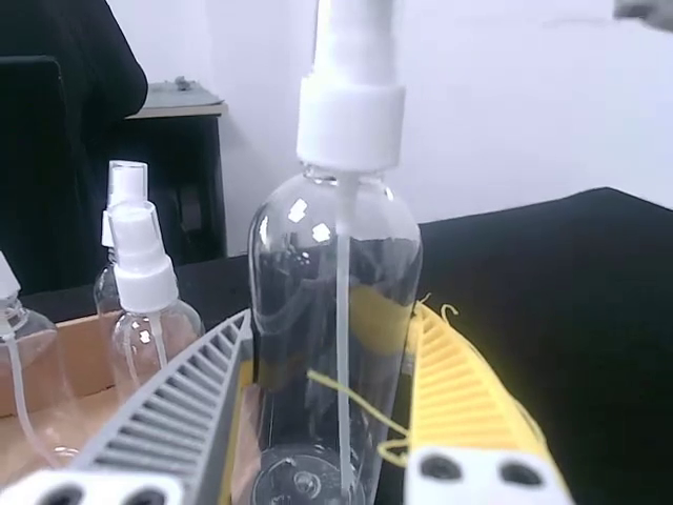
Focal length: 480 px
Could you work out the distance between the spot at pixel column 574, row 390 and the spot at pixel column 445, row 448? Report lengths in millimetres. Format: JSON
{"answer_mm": 305}
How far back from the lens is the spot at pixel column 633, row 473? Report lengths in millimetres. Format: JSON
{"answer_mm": 268}
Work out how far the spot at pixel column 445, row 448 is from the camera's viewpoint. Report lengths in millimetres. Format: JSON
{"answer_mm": 78}
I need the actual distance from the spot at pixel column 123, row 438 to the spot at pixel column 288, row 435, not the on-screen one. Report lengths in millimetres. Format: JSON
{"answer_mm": 49}
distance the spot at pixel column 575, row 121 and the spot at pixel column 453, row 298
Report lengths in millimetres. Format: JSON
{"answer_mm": 510}
